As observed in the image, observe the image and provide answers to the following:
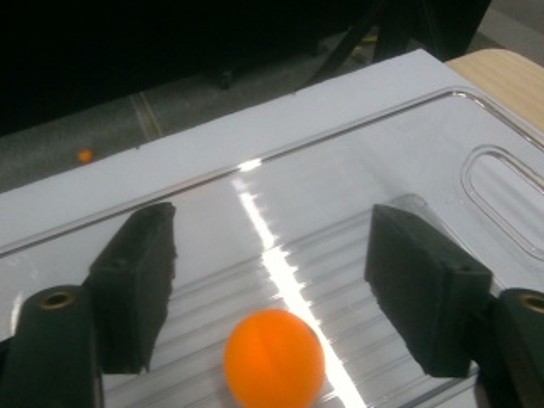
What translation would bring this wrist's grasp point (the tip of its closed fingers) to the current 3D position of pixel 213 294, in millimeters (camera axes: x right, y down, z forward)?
(-29, 41, 76)

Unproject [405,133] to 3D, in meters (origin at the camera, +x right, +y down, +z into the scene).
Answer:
(0.065, -0.035, 0.188)

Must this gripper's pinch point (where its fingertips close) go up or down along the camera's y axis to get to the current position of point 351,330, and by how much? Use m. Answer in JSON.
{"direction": "down", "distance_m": 0.054}

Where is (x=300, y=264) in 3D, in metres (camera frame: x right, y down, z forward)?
(0.015, 0.032, 0.201)

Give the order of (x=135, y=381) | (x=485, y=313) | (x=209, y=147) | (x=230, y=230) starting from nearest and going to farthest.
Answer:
(x=485, y=313) → (x=135, y=381) → (x=230, y=230) → (x=209, y=147)

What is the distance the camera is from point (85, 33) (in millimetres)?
850

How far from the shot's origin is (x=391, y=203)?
0.227m

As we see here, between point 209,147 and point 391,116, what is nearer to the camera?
point 391,116

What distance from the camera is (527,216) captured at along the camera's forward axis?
0.728ft

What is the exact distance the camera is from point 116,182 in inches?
9.40

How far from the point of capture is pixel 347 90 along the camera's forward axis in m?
0.297

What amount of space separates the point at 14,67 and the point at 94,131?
42.7 centimetres

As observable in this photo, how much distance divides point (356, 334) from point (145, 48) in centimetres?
99.3

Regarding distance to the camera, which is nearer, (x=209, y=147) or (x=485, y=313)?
(x=485, y=313)

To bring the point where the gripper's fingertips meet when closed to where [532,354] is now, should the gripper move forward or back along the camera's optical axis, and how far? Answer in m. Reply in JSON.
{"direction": "back", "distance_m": 0.059}

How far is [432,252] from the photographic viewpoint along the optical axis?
7.5 cm

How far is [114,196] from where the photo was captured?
23.2 centimetres

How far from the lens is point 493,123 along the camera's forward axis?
172 millimetres

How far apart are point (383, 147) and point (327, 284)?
0.076 meters

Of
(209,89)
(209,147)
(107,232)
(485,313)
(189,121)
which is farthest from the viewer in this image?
(209,89)

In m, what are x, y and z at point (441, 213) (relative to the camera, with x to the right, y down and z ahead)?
(0.096, 0.005, 0.220)

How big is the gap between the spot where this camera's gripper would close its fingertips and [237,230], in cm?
10.1

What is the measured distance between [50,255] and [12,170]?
4.103ft

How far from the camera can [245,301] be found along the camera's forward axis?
18.7 cm

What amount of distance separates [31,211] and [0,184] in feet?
3.662

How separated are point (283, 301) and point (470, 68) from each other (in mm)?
288

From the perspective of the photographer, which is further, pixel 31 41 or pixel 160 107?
pixel 160 107
